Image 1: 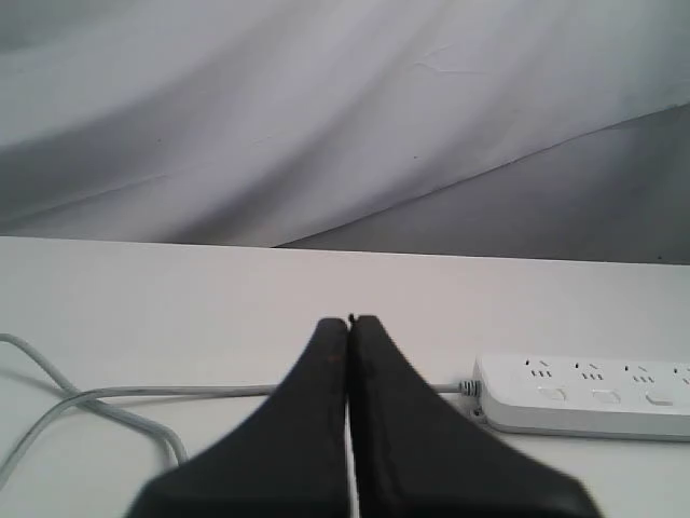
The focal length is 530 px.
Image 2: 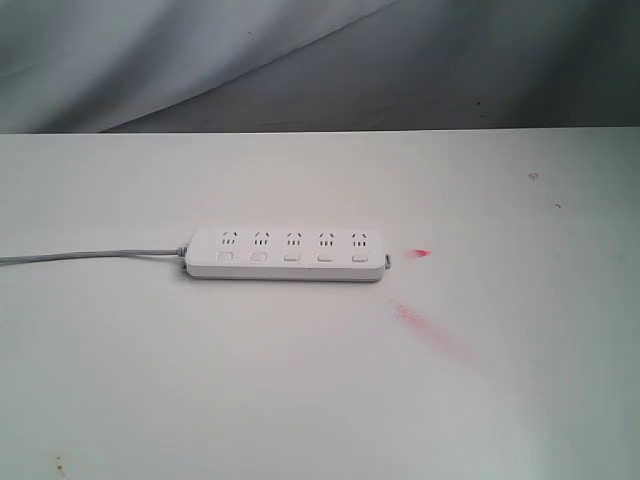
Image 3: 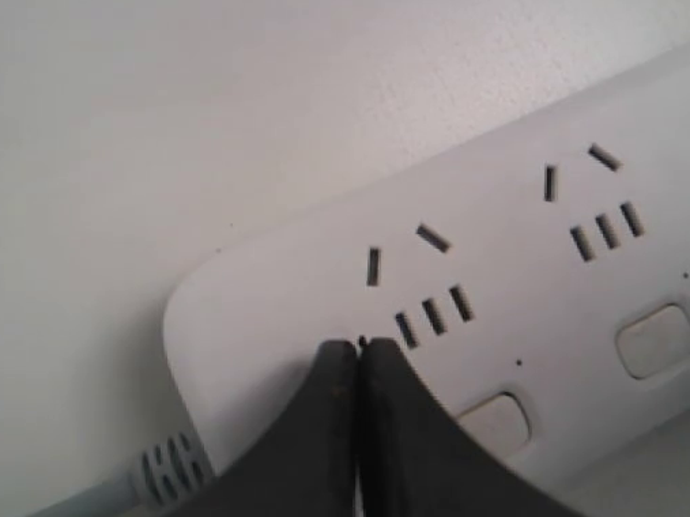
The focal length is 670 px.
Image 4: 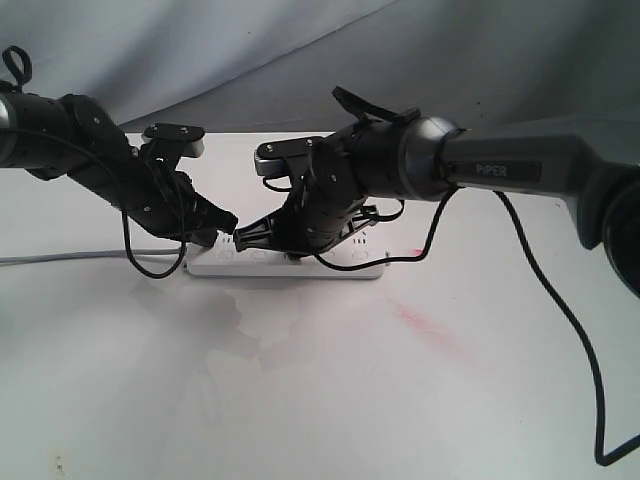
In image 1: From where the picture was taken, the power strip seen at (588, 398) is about 41.1 cm away.
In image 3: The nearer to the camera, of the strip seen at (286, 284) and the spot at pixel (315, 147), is the strip seen at (286, 284).
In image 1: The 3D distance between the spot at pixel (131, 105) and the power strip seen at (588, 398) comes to 70.0 cm.
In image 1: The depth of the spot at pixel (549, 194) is 92.7 cm.
